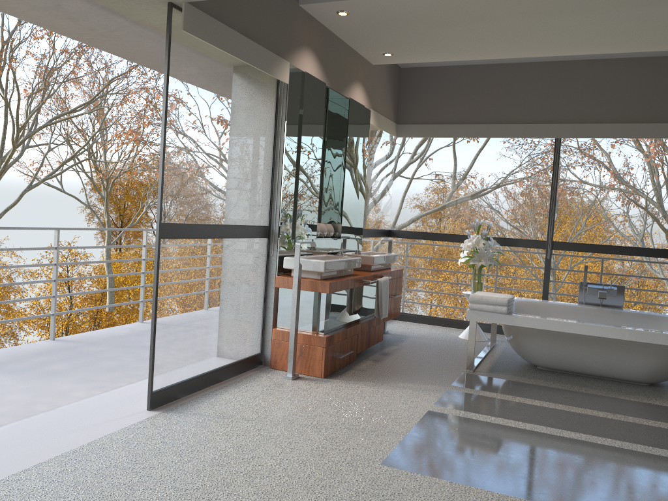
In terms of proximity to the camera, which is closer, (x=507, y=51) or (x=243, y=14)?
(x=243, y=14)

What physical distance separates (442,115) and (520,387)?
3.45 metres

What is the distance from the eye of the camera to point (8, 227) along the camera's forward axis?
14.4 ft

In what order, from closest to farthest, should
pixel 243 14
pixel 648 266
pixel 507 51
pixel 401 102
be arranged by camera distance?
pixel 243 14, pixel 507 51, pixel 401 102, pixel 648 266

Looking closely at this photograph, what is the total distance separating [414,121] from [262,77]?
218 centimetres

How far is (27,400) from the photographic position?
3356mm

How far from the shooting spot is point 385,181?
8.60 m

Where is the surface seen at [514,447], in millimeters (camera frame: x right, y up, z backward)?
(974, -1097, -3124)

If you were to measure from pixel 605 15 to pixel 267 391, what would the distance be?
362 cm

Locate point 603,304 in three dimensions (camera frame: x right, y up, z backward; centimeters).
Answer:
(259, -58, -555)

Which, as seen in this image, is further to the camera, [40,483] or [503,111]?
[503,111]

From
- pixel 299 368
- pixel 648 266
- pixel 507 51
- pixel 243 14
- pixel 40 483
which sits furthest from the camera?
pixel 648 266

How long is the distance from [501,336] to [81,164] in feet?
120

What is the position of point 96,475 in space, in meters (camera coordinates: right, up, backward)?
(-1.02, -0.99, -2.50)

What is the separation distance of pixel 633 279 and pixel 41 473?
110ft

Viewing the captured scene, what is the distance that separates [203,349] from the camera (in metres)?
6.73

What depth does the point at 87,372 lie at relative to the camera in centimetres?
399

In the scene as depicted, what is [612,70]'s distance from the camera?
5.95 meters

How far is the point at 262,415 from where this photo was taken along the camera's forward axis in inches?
132

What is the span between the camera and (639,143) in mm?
16492

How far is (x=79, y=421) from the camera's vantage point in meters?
3.09

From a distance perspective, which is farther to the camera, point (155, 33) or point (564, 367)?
point (564, 367)

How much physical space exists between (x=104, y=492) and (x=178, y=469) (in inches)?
13.5
